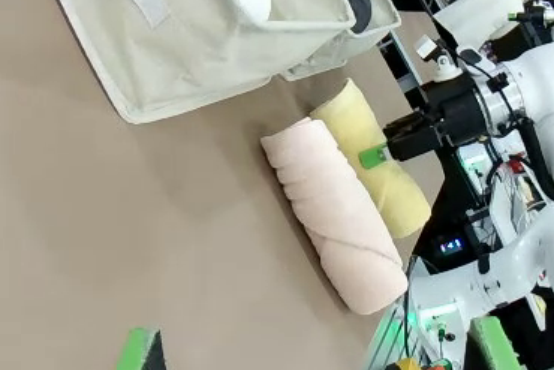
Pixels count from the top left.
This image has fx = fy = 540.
[request] Does the cream towel seen at [333, 207] have a width larger than 7 inches? Answer yes or no.
[reply] no
[request] How far should the cream towel seen at [333, 207] move left/right, up/down and forward/back, in the camera's frame, to reach where the yellow towel seen at [349, 119] is?
[reply] right 1.1 inches, then up 4.2 inches, then forward 6.0 inches
